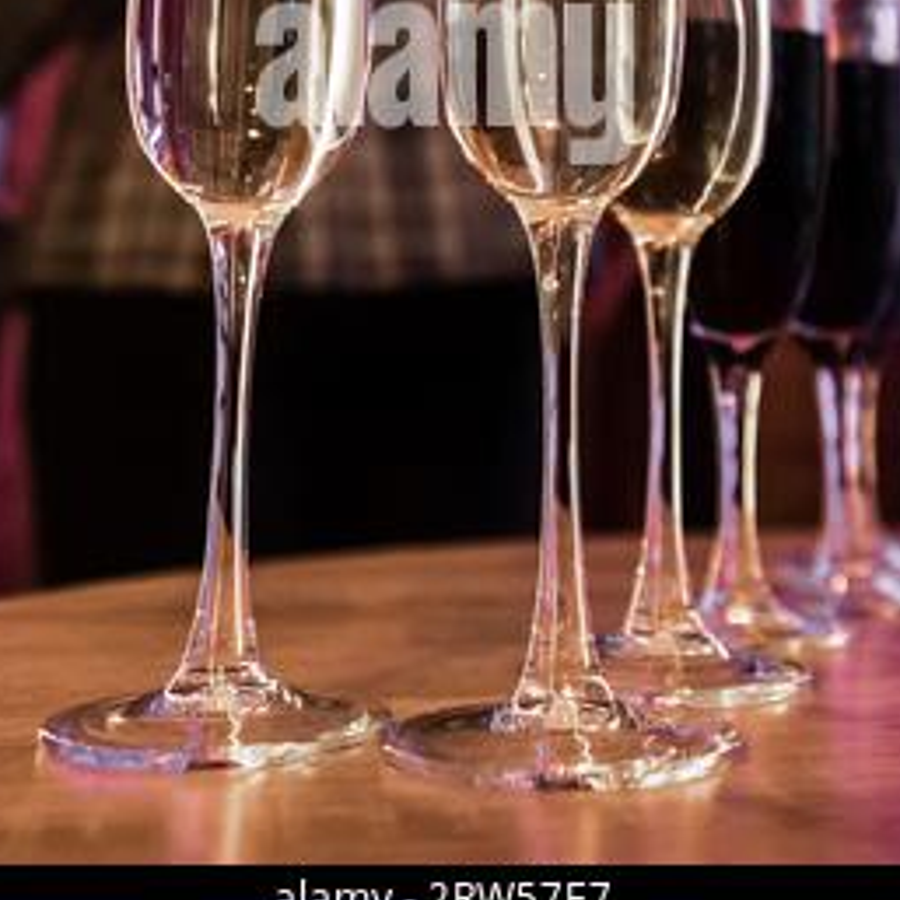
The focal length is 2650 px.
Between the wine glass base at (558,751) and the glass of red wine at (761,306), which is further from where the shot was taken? the glass of red wine
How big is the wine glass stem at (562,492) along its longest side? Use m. 0.101 m
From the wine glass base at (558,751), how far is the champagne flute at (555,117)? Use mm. 125 mm
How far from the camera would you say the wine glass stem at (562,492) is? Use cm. 53.0 cm
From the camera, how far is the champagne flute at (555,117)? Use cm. 53.7 cm
